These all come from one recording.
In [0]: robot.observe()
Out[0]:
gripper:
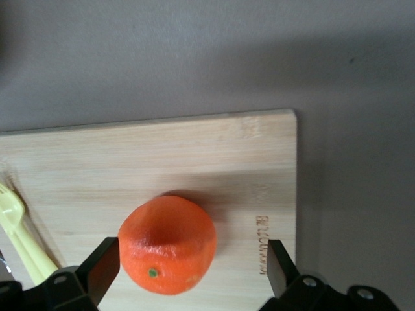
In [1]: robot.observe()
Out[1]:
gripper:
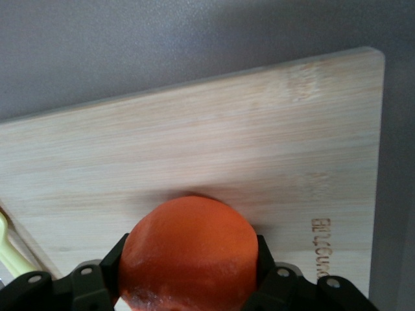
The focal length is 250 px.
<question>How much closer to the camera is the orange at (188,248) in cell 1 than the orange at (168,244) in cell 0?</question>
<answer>5.7 centimetres</answer>
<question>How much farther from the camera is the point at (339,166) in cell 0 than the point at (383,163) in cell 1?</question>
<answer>6.0 centimetres</answer>
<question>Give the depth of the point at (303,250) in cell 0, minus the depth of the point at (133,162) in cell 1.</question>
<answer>8.3 centimetres</answer>
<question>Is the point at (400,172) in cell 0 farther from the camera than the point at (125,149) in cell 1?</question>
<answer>yes</answer>
